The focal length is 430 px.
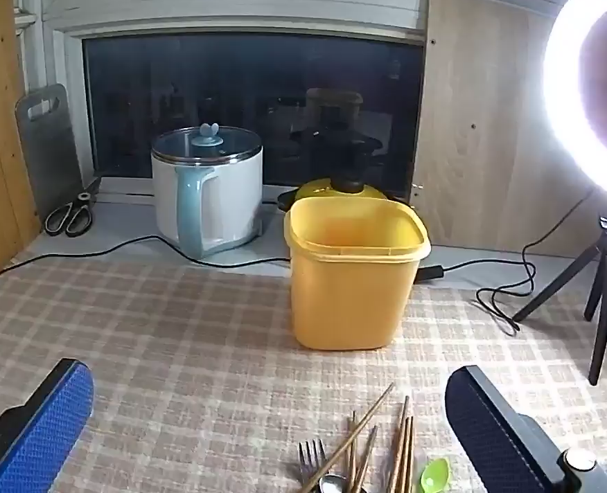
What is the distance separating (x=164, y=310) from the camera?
50.8cm

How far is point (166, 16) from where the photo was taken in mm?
591

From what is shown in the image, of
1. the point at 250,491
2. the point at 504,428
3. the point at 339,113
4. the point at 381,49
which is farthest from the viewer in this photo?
the point at 339,113

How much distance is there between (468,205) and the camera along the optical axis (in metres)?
0.676

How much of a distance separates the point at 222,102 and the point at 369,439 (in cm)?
60.5

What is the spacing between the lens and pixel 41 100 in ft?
1.975

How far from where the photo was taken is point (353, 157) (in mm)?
777

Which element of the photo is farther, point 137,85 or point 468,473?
point 137,85

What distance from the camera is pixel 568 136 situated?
0.410 meters

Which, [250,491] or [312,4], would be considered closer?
[250,491]

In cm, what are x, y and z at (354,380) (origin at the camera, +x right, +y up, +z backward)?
(5.6, -14.2, -43.9)

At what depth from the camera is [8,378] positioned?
1.220ft

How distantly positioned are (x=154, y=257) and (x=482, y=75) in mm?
577

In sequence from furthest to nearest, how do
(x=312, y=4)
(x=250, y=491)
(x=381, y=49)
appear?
(x=381, y=49), (x=312, y=4), (x=250, y=491)

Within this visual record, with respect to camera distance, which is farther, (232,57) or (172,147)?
(232,57)

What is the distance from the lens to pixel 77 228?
0.661 meters

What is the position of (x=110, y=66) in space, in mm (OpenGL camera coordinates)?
(-355, 339, -691)

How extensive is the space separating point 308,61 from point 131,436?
24.58 inches

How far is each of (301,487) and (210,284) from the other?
31.3 centimetres

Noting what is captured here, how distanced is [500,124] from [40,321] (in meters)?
0.728

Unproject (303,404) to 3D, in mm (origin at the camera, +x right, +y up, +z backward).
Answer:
(2, -157, -406)

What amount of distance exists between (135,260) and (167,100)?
0.321 m

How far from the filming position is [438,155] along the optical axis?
645 millimetres
